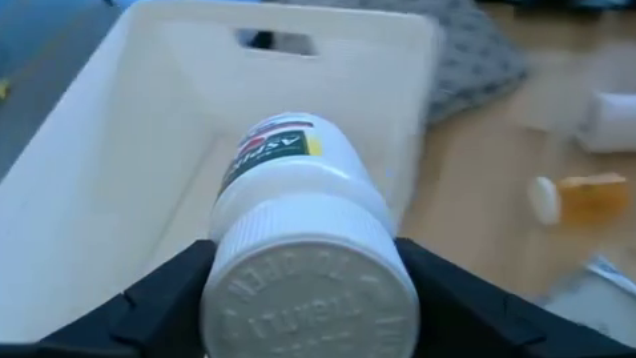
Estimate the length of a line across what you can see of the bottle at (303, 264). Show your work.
True span ≈ 3.5 cm
Edge pixels: (213, 264), (402, 264)
Apparent span = 402 − 213 = 189 px
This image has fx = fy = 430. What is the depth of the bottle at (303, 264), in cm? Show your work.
Depth = focal length × true span ÷ apparent span = 430 × 3.5 ÷ 189 = 8.0 cm
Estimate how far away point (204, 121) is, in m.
0.534
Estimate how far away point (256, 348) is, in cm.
8.1
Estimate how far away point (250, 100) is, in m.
0.498
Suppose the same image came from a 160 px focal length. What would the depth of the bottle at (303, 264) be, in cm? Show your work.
Depth = focal length × true span ÷ apparent span = 160 × 3.5 ÷ 189 = 3.0 cm
